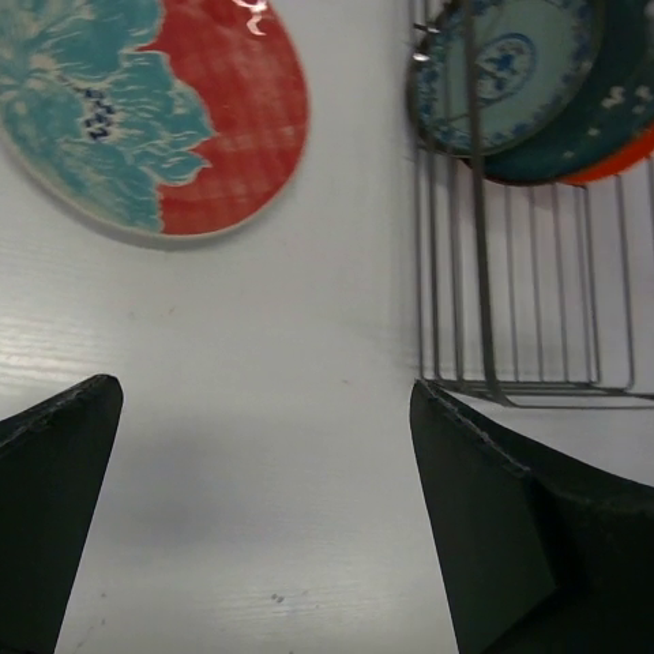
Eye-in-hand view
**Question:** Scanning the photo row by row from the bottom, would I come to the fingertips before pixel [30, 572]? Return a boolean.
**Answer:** false

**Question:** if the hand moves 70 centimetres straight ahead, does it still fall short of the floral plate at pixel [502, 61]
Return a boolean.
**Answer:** false

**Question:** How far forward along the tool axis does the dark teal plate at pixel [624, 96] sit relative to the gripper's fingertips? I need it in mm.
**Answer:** 256 millimetres

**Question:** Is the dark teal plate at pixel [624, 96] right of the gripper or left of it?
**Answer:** right

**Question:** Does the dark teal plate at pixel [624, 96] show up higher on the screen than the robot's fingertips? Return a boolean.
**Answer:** true

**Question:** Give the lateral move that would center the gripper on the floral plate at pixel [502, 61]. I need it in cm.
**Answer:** right 16.8 centimetres

